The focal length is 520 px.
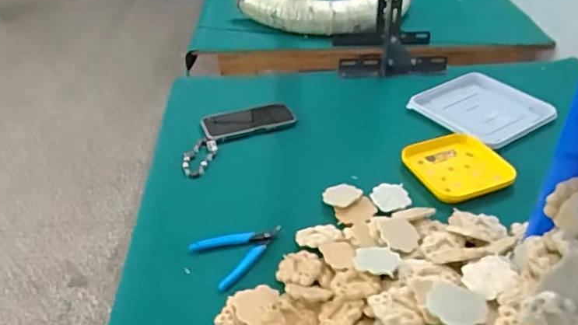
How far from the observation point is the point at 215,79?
1123 mm

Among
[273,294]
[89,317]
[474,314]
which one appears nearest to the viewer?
[474,314]

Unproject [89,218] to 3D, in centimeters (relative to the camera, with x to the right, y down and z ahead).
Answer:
(-72.0, 20.4, 192.3)

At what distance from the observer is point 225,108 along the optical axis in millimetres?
1017

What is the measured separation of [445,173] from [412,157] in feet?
0.194

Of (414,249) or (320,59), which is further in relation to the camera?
(320,59)

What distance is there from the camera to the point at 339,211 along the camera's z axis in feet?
2.495

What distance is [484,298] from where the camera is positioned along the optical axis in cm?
54.5

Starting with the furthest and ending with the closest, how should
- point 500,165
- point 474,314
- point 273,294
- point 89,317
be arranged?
point 89,317
point 500,165
point 273,294
point 474,314

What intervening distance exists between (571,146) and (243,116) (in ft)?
1.968

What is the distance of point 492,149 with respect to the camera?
2.873ft

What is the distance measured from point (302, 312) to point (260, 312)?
1.91 inches

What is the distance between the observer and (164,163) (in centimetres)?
90.9

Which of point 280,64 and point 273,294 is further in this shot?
point 280,64

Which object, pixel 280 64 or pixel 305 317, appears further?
pixel 280 64

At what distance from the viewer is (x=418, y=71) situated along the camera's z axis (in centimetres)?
112.9

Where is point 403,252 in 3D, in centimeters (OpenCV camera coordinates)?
(14.7, 11.5, 66.7)

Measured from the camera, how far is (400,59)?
45.12 inches

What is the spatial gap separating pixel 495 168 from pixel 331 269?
0.353 metres

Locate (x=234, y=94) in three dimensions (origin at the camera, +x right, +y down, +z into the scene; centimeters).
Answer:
(-10.9, -13.7, 106.1)

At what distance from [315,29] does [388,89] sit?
34.4 cm

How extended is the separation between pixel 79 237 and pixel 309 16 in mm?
1077

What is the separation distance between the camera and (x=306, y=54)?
4.194ft
